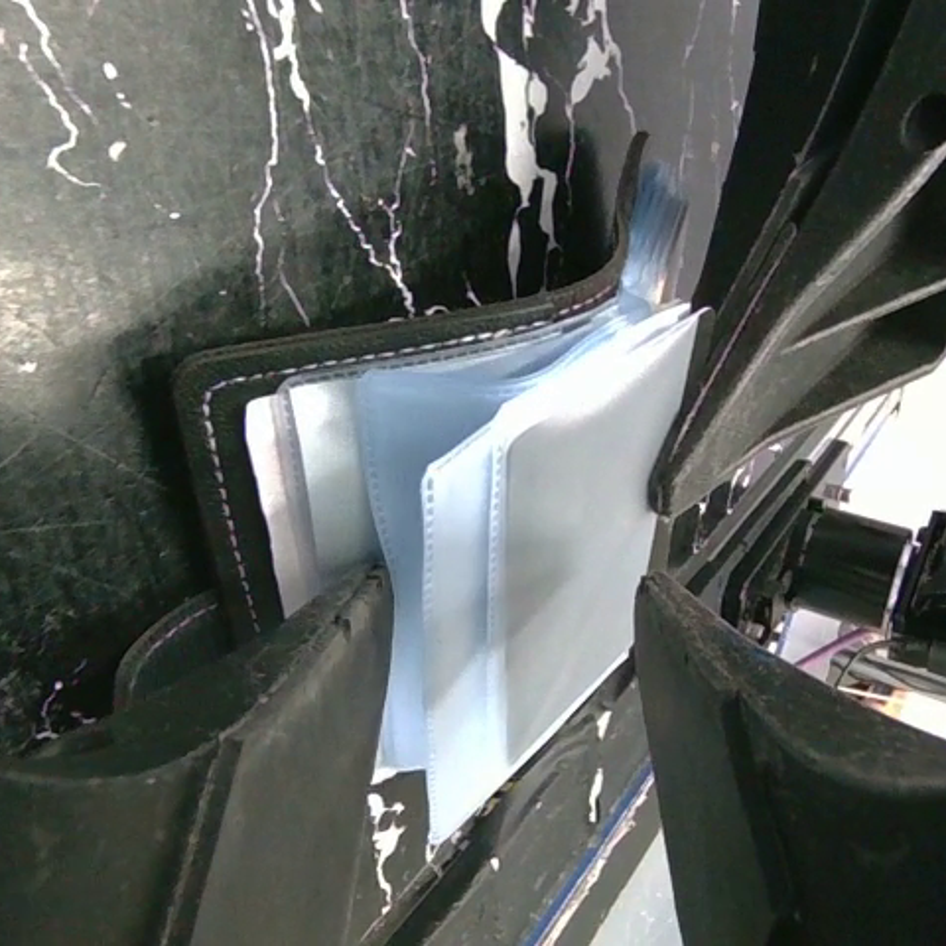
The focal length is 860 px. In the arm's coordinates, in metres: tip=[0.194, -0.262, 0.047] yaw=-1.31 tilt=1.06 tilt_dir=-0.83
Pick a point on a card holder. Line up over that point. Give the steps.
Card holder: pixel (239, 373)
Going straight down, the gripper lands at: (509, 582)
Offset right in the image ≈ -0.029 m
Offset up in the image ≈ 0.042 m
Image right, in the arm's axes = (cos(yaw), sin(yaw)) = (cos(-1.31), sin(-1.31)) = (0.258, -0.966)
Image up, in the arm's axes = (-sin(yaw), cos(yaw)) = (0.966, 0.258)
Move = offset right × image right + offset up × image up = -0.029 × (0.258, -0.966) + 0.042 × (0.966, 0.258) = (0.033, 0.039) m
Goal = tip + move = (0.194, -0.262) + (0.033, 0.039) = (0.227, -0.223) m
Length of the move = √(0.033² + 0.039²) = 0.051 m
Lined up before the move (within 0.02 m)? 0.051 ≥ 0.02, so no
